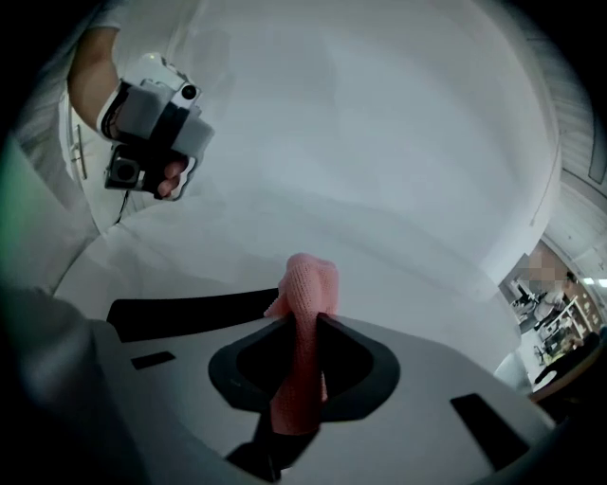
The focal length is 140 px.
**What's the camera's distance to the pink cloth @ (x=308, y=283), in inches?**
4.0 inches, roughly.

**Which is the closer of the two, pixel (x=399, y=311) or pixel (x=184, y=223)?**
Pixel (x=399, y=311), by the look of it.

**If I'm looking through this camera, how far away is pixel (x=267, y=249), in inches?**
It's roughly 8.9 inches from the lens.

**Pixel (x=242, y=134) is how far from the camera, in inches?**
Pixel (x=242, y=134) sits about 12.9 inches away.

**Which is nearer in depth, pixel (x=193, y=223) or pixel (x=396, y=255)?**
Closer: pixel (x=193, y=223)

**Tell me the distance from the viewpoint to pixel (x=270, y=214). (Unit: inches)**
Close to 12.4 inches.

